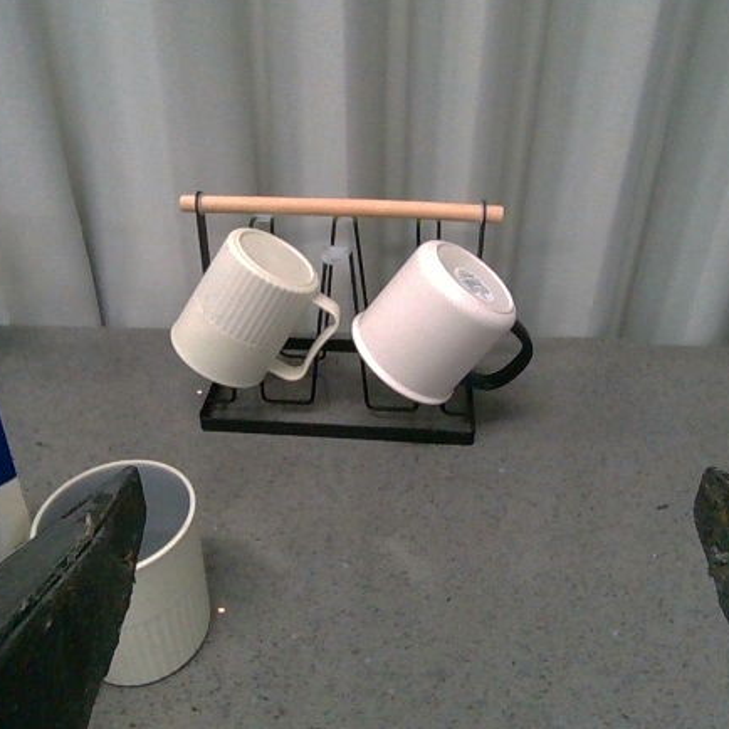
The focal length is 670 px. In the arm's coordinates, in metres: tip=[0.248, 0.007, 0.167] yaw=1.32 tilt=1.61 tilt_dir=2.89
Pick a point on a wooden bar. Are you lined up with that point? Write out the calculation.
Wooden bar: pixel (336, 209)
Where the gripper would land if lowered vertically: below the picture
Error right in the picture ≈ -0.023 m
Error up in the picture ≈ 0.421 m
Picture right, in the arm's axes = (cos(yaw), sin(yaw)) = (cos(1.32), sin(1.32)) = (0.248, 0.969)
Picture up, in the arm's axes = (-sin(yaw), cos(yaw)) = (-0.969, 0.248)
Move = error right · picture right + error up · picture up = -0.023 · (0.248, 0.969) + 0.421 · (-0.969, 0.248) = (-0.414, 0.082) m
Goal = tip + move = (0.248, 0.007) + (-0.414, 0.082) = (-0.166, 0.089) m
Length of the move = √((-0.414)² + 0.082²) = 0.422 m
Lined up (within 0.02 m)? 0.422 ≥ 0.02, so no
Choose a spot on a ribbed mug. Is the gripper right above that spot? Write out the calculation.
Ribbed mug: pixel (246, 309)
Where the gripper would land if lowered vertically: below the picture
Error right in the picture ≈ -0.087 m
Error up in the picture ≈ 0.344 m
Picture right, in the arm's axes = (cos(yaw), sin(yaw)) = (cos(1.32), sin(1.32)) = (0.248, 0.969)
Picture up, in the arm's axes = (-sin(yaw), cos(yaw)) = (-0.969, 0.248)
Move = error right · picture right + error up · picture up = -0.087 · (0.248, 0.969) + 0.344 · (-0.969, 0.248) = (-0.355, 0.001) m
Goal = tip + move = (0.248, 0.007) + (-0.355, 0.001) = (-0.107, 0.008) m
Length of the move = √((-0.355)² + 0.001²) = 0.355 m
Lined up (within 0.02 m)? 0.355 ≥ 0.02, so no
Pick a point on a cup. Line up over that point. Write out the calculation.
Cup: pixel (168, 608)
Where the gripper would land if lowered vertically: below the picture
Error right in the picture ≈ -0.108 m
Error up in the picture ≈ 0.157 m
Picture right, in the arm's axes = (cos(yaw), sin(yaw)) = (cos(1.32), sin(1.32)) = (0.248, 0.969)
Picture up, in the arm's axes = (-sin(yaw), cos(yaw)) = (-0.969, 0.248)
Move = error right · picture right + error up · picture up = -0.108 · (0.248, 0.969) + 0.157 · (-0.969, 0.248) = (-0.179, -0.066) m
Goal = tip + move = (0.248, 0.007) + (-0.179, -0.066) = (0.069, -0.059) m
Length of the move = √((-0.179)² + (-0.066)²) = 0.191 m
Lined up to begin with (within 0.02 m)? 0.191 ≥ 0.02, so no
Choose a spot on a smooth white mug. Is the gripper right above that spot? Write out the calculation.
Smooth white mug: pixel (434, 323)
Where the gripper would land if lowered vertically: below the picture
Error right in the picture ≈ 0.043 m
Error up in the picture ≈ 0.325 m
Picture right, in the arm's axes = (cos(yaw), sin(yaw)) = (cos(1.32), sin(1.32)) = (0.248, 0.969)
Picture up, in the arm's axes = (-sin(yaw), cos(yaw)) = (-0.969, 0.248)
Move = error right · picture right + error up · picture up = 0.043 · (0.248, 0.969) + 0.325 · (-0.969, 0.248) = (-0.304, 0.122) m
Goal = tip + move = (0.248, 0.007) + (-0.304, 0.122) = (-0.056, 0.129) m
Length of the move = √((-0.304)² + 0.122²) = 0.328 m
Lined up (within 0.02 m)? 0.328 ≥ 0.02, so no
